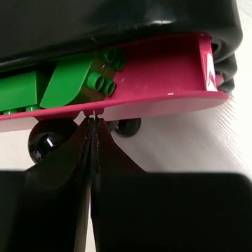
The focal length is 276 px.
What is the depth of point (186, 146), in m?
0.27
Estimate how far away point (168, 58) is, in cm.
14.3
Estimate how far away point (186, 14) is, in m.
0.10
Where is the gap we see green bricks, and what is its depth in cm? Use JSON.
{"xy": [18, 92], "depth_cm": 15.1}
